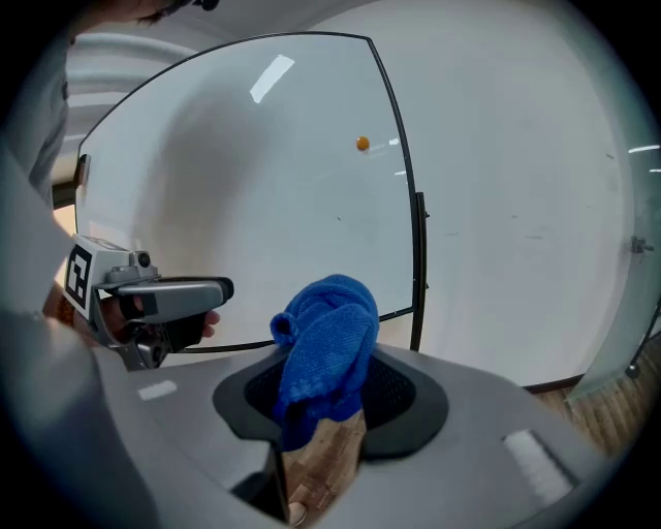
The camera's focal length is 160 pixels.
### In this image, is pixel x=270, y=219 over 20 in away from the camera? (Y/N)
N.

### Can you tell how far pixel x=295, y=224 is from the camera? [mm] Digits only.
333

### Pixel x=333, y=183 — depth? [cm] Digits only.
32.3

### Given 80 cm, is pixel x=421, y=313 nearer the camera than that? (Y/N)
Y.

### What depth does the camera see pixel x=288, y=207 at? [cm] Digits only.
32.3

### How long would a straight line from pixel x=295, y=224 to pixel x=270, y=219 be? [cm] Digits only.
5.9

